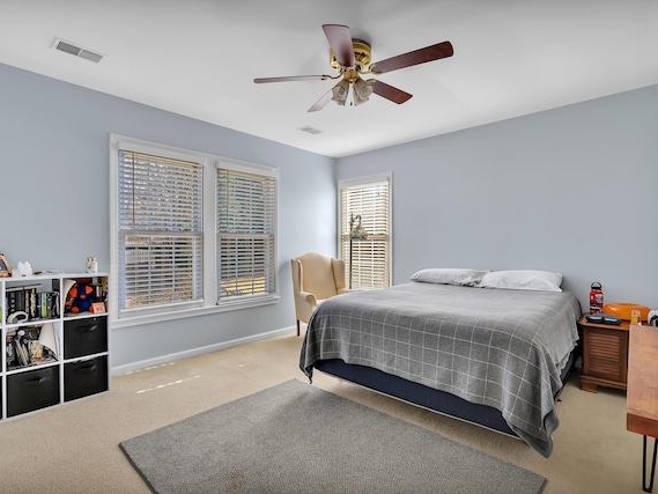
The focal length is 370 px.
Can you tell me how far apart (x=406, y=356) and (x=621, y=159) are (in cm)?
285

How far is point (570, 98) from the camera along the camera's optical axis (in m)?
3.59

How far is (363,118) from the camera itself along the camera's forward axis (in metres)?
4.07

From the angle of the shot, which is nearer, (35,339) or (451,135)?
(35,339)

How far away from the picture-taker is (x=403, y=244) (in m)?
5.08

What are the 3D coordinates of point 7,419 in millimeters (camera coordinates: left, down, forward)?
(2253, 1207, 2530)

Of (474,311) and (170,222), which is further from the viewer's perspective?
(170,222)

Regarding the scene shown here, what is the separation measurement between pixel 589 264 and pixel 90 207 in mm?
4744

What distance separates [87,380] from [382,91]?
325 centimetres

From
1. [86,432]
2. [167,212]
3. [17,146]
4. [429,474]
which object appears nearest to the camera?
[429,474]

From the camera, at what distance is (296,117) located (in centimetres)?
400

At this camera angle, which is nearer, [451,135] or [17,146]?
[17,146]

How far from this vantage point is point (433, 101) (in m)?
3.61

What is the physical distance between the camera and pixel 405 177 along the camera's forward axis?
16.6 ft

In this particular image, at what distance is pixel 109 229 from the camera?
3.39m

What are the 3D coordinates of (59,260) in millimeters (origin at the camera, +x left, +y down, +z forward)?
(2302, 119, 3093)

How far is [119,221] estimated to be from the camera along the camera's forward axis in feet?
11.4

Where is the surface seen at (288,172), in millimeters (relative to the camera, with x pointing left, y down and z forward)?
(563, -1025, 5083)

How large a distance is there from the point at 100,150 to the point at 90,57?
0.88 m

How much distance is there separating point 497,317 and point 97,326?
3.07 m

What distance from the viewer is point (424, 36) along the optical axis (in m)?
2.47

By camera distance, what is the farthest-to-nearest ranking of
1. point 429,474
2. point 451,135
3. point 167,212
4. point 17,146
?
1. point 451,135
2. point 167,212
3. point 17,146
4. point 429,474

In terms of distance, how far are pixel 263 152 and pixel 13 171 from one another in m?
2.58
